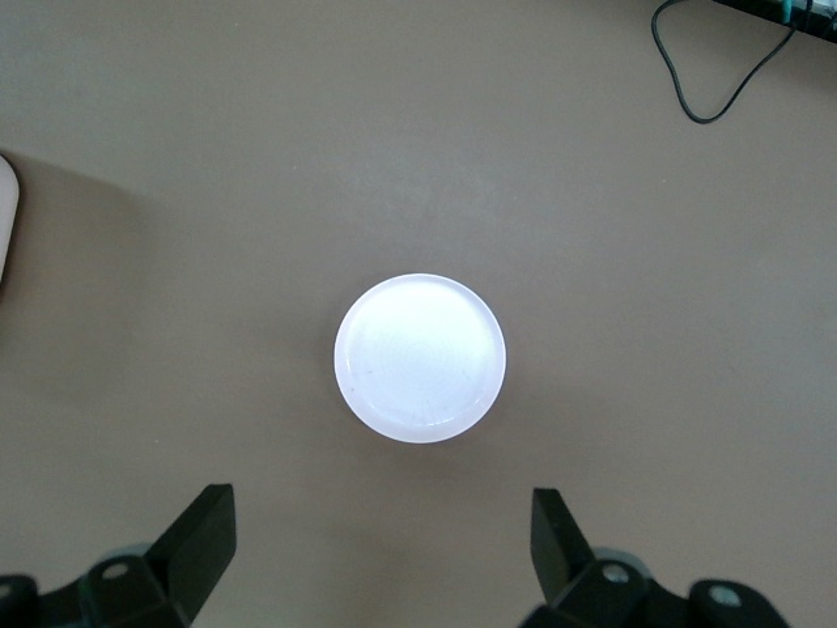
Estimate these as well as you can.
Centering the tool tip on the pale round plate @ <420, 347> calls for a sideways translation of 1.3 cm right.
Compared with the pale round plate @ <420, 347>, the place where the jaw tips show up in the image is lower.
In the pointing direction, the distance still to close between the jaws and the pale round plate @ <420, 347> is 39.7 cm.
